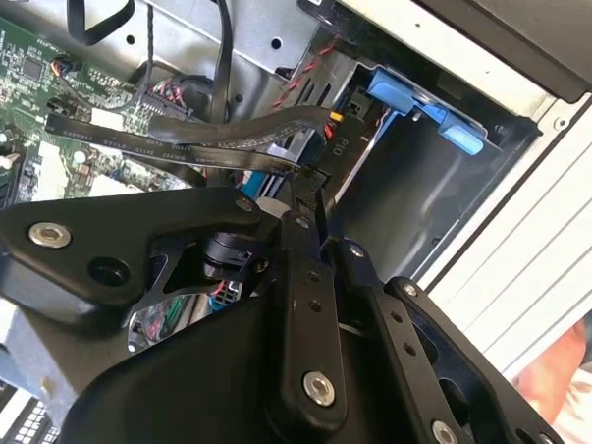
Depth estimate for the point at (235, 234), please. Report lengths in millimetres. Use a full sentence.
From the lens, the point at (235, 234) is about 104 millimetres away.
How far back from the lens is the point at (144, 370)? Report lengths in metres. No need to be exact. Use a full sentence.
The point at (144, 370) is at a depth of 0.06 metres.
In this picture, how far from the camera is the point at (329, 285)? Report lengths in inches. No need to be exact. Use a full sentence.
In camera coordinates, the point at (329, 285) has a depth of 4 inches.
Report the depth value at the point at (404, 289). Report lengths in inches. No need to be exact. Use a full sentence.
Along the camera's viewing axis, the point at (404, 289) is 5 inches out.
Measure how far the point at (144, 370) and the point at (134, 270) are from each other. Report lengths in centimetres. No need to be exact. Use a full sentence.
Measured point to point, the point at (144, 370) and the point at (134, 270) are 2 centimetres apart.
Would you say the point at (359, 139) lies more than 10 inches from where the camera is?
no
